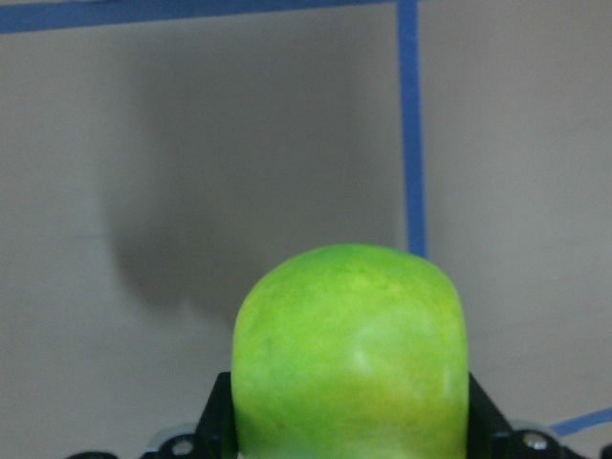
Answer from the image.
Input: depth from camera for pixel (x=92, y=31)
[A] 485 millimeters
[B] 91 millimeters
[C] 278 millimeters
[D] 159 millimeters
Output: [D]
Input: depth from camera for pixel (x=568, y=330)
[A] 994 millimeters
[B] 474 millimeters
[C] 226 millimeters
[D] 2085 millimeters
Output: [C]
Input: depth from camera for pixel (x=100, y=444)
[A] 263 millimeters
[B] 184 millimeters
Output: [B]
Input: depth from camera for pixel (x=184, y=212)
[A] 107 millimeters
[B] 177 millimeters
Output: [B]
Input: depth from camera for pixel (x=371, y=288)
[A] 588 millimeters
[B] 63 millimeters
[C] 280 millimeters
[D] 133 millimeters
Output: [D]
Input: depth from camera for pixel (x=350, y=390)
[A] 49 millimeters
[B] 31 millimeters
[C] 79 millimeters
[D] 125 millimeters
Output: [D]
